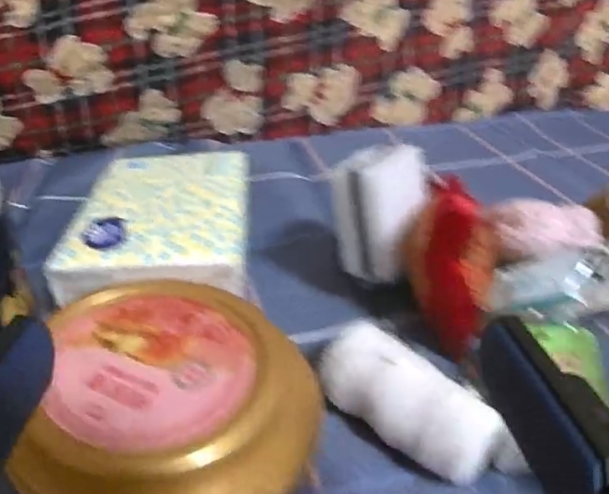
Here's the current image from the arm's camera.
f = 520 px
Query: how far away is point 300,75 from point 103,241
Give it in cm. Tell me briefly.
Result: The Euclidean distance from point 103,241 to point 300,75 measures 31.3 centimeters.
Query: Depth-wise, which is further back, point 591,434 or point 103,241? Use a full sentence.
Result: Looking at point 591,434 and point 103,241, the one further back is point 103,241.
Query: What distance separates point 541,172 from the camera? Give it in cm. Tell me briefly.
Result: The range from the camera to point 541,172 is 43.8 centimeters.
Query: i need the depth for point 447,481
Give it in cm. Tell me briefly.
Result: Along the camera's viewing axis, point 447,481 is 18.4 centimeters out.
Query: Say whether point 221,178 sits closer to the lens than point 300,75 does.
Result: yes
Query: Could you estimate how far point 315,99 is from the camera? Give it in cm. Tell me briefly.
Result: The photo places point 315,99 at a depth of 50.3 centimeters.
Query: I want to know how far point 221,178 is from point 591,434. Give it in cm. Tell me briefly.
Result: The distance from point 221,178 to point 591,434 is 24.9 centimeters.
